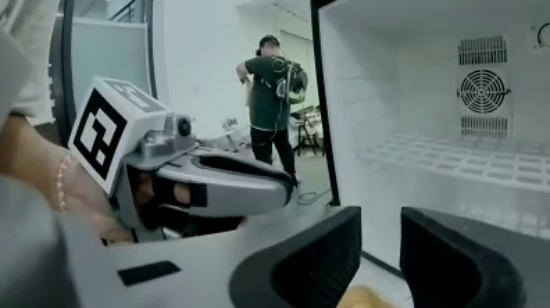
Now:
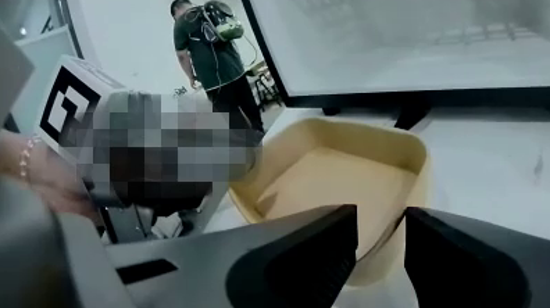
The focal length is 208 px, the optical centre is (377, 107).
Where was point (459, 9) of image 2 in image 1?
[503, 195]
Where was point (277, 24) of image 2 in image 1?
[353, 190]
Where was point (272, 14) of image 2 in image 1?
[351, 183]
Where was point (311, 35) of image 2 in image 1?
[376, 192]
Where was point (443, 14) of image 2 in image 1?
[489, 195]
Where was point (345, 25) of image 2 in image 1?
[404, 174]
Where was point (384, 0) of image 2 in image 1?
[442, 167]
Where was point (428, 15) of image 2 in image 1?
[476, 192]
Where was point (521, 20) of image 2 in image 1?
out of view
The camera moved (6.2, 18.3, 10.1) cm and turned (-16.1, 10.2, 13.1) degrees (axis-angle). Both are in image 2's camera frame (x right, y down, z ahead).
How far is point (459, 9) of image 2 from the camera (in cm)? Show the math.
Same point in image 1: (503, 195)
Lens distortion: too large to triangulate
Estimated depth ~ 33.1 cm
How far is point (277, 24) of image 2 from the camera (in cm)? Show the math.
Same point in image 1: (353, 190)
Lens distortion: too large to triangulate
Estimated depth ~ 27.8 cm
